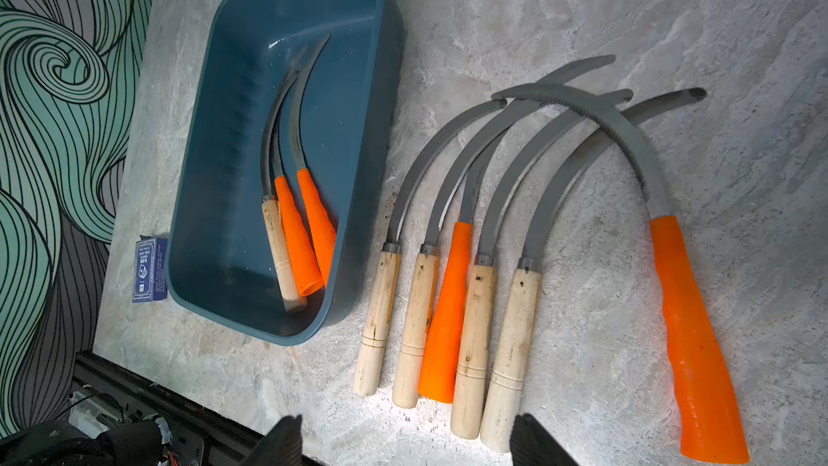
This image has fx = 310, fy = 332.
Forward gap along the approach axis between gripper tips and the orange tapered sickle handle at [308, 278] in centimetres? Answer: It's 21.0 cm.
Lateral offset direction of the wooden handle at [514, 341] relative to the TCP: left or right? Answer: From what I can see, right.
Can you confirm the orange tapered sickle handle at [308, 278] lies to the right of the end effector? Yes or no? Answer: no
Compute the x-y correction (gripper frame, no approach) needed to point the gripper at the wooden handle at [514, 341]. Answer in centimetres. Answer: The gripper should go 8.4 cm right and 6.6 cm down.
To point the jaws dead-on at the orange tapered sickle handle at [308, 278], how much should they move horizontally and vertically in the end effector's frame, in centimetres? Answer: Go 9.6 cm left and 7.1 cm down.
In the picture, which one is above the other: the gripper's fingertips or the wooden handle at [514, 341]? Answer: In the picture, the wooden handle at [514, 341] is above the gripper's fingertips.
